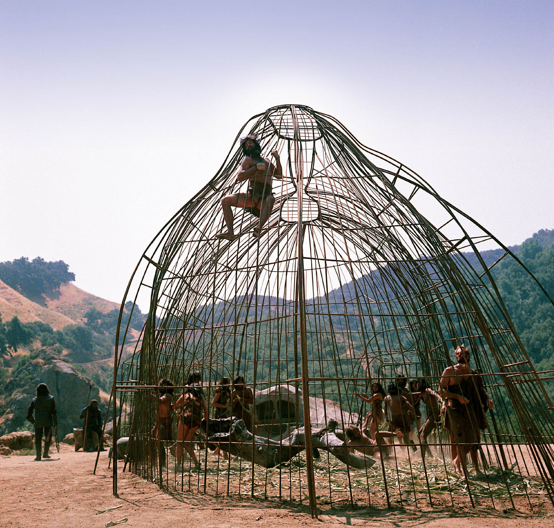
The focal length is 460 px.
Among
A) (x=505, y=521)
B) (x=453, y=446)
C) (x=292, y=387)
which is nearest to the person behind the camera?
(x=505, y=521)

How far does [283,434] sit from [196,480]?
387 centimetres

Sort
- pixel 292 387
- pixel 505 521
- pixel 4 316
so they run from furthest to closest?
1. pixel 4 316
2. pixel 292 387
3. pixel 505 521

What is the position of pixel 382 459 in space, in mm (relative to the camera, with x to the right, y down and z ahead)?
(1107, 2059, 4785)

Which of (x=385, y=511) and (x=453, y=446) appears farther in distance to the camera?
(x=453, y=446)

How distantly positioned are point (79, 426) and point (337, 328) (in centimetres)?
3122

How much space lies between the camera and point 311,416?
1304 cm

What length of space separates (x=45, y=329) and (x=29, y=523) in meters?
61.6

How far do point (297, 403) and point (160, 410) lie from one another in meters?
4.68

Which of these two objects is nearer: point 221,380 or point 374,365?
point 221,380

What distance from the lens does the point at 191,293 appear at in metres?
8.84

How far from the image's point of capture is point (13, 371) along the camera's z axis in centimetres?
3969

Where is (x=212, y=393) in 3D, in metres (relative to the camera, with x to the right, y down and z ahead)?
(-2.32, 4.64, 16.30)

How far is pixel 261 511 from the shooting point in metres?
5.37

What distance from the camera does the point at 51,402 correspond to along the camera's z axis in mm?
11344

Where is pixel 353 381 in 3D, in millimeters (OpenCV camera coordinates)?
(1007, 1544, 5988)

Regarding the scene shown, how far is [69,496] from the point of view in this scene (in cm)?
686

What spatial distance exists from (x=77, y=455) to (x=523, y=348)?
11500 mm

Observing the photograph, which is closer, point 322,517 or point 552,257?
point 322,517

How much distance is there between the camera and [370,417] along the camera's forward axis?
10.1 metres

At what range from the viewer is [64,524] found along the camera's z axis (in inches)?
211

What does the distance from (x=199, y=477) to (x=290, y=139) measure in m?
5.95

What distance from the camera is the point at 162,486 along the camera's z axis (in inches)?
266
